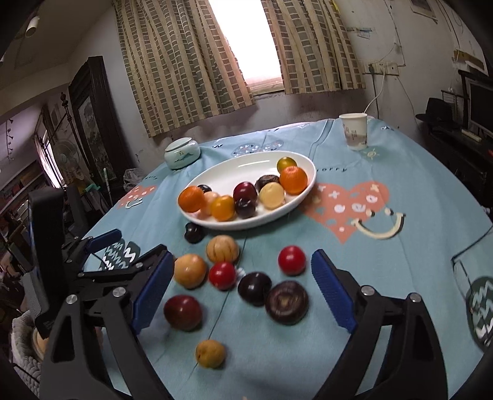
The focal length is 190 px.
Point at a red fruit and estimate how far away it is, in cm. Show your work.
Location: (291, 260)
Opposite edges: (279, 267), (304, 254)
Size in pixels = √((304 − 279)² + (267 − 254)²) = 28 px
Real size ≈ 2.9 cm
Depth = focal length × real size ÷ size in pixels = 190 × 2.9 ÷ 28 = 19.7 cm
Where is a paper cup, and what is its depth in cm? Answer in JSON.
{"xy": [355, 127], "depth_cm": 35.6}
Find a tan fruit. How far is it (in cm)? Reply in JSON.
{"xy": [209, 352], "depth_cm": 11.9}
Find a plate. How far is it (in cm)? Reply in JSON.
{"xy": [223, 177], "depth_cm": 43.4}
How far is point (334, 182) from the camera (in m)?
0.31
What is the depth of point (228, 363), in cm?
12.3
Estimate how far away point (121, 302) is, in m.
0.06
